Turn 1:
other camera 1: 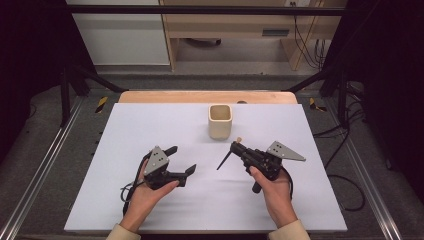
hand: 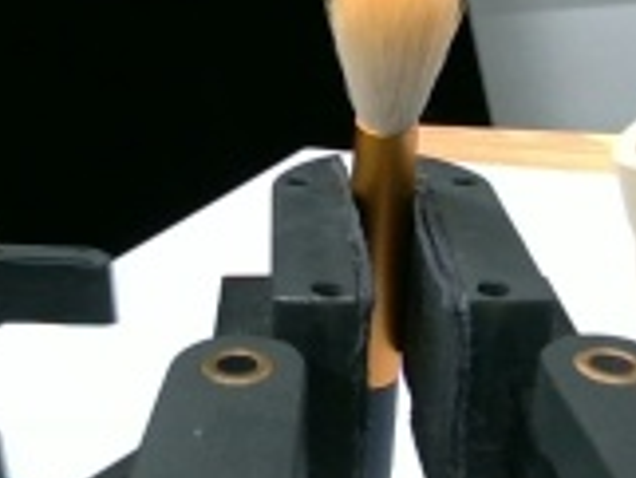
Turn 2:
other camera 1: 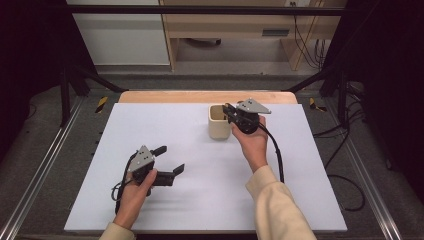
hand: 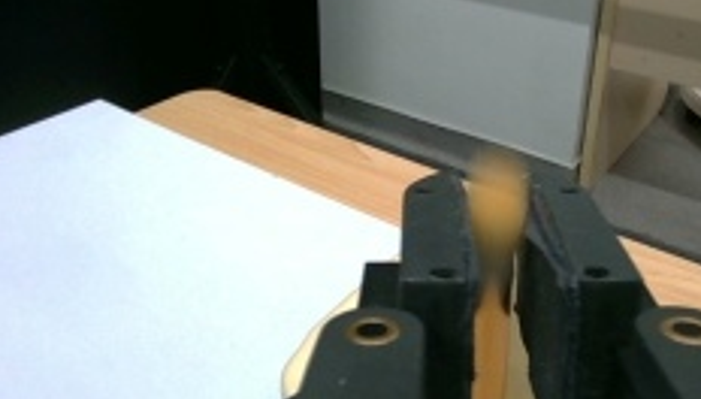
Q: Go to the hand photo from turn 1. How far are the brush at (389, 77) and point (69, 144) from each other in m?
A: The segment joining the brush at (389, 77) and point (69, 144) has a length of 1.418 m.
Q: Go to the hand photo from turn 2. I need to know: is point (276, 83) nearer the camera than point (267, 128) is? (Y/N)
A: N
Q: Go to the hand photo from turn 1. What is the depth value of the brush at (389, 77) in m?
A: The image puts the brush at (389, 77) at a depth of 0.088 m.
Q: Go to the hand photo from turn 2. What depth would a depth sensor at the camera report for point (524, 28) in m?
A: Along the camera's viewing axis, point (524, 28) is 1.396 m out.
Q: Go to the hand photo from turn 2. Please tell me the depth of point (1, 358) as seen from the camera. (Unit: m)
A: Measured from the camera, point (1, 358) is 0.322 m away.
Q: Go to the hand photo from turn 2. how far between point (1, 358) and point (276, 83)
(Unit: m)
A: In the real scene, point (1, 358) and point (276, 83) are separated by 1.305 m, point to point.
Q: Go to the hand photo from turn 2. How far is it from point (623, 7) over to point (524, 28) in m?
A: The Euclidean distance from point (623, 7) to point (524, 28) measures 0.217 m.
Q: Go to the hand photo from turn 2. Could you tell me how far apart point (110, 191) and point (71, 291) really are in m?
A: In the real scene, point (110, 191) and point (71, 291) are separated by 0.096 m, point to point.
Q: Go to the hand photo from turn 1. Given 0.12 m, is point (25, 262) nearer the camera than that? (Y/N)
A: N
